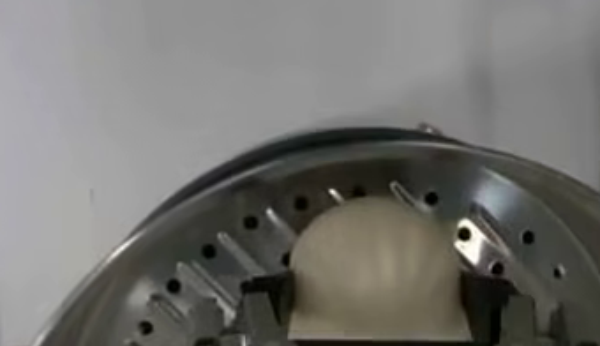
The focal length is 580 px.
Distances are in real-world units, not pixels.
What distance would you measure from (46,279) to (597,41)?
434mm

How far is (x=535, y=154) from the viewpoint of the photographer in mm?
424

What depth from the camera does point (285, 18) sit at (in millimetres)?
401

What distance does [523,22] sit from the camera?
411 millimetres

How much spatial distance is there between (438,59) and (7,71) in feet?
0.96

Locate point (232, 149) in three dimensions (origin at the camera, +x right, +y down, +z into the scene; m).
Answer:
(-0.047, -0.017, 0.410)

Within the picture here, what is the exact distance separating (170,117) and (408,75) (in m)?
0.17

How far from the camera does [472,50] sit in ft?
1.35

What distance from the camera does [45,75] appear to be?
0.40 metres

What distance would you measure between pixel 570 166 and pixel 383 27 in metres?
0.18

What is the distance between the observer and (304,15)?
1.319 ft

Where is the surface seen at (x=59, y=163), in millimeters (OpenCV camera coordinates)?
(-162, -7, 405)

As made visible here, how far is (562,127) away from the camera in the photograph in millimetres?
422

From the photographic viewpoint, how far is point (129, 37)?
0.40 metres

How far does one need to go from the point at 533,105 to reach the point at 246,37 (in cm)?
21.7

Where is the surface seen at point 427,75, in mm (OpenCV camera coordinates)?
(93, -71, 411)

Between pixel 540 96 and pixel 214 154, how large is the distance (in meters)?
0.24

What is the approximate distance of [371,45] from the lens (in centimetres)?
40.7
